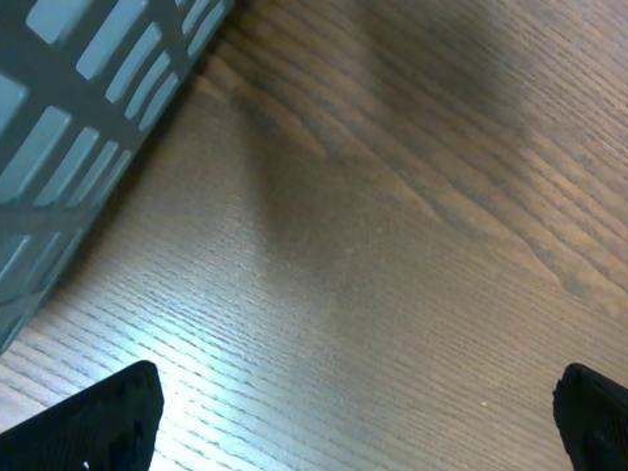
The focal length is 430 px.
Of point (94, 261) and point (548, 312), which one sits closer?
point (94, 261)

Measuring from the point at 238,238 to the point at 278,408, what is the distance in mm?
94

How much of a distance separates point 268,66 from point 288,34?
0.069 feet

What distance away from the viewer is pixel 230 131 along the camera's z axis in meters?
0.23

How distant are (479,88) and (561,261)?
0.12 meters

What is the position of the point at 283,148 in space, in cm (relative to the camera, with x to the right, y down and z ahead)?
(-1.6, -4.7, 23.3)

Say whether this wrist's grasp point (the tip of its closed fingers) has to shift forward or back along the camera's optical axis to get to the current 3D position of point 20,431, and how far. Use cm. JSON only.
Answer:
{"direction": "back", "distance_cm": 2.7}

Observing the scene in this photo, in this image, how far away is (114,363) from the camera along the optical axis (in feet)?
0.73

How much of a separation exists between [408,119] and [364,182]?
0.04 m

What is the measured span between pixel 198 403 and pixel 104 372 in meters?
0.05

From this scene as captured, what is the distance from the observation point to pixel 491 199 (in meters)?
0.24

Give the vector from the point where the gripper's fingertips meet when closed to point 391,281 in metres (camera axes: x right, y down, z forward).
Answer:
(0.036, -0.008, 0.142)

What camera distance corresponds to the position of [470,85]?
0.798 ft

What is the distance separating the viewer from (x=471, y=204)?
242 millimetres

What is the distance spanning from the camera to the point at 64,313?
8.74 inches

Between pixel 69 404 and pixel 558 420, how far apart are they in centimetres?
9.9

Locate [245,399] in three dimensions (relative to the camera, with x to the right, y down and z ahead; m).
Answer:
(-0.036, 0.087, 0.229)

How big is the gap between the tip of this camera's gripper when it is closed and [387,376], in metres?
0.15

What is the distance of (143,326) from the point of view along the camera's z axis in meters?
0.23

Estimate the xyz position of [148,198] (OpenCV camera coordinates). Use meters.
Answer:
(-0.084, -0.019, 0.227)

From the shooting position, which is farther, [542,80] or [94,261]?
[542,80]

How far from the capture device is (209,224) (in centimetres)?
22.9

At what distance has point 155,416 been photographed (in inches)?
3.94

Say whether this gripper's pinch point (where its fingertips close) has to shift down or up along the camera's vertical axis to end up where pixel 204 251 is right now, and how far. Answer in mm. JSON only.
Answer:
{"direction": "up", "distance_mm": 25}
